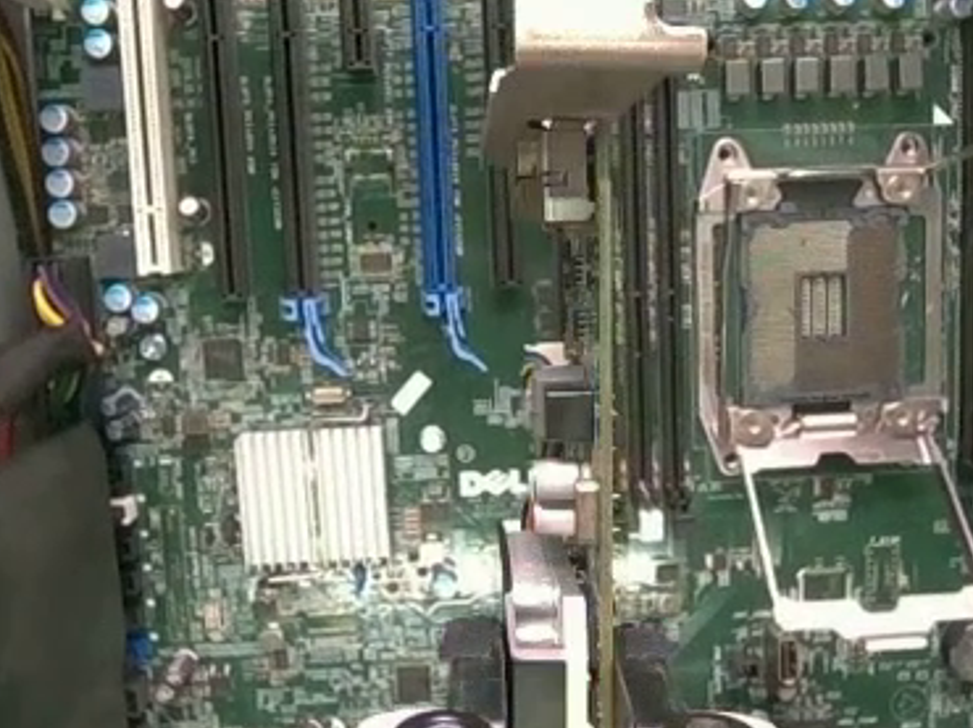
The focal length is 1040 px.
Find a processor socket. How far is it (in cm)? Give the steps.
Position in the image: (819, 258)
Opposite edges: (816, 166), (825, 455)
Span in pixels = √((825 - 816)² + (455 - 166)²) = 289 px
Physical span ≈ 8.7 cm
Depth = focal length × physical span / span in pixels = 1040 × 8.7 / 289 = 31.3 cm
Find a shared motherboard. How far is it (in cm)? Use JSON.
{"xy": [332, 290], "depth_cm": 31.1}
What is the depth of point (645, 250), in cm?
31.1
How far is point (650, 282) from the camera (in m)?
0.313
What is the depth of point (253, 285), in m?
0.310
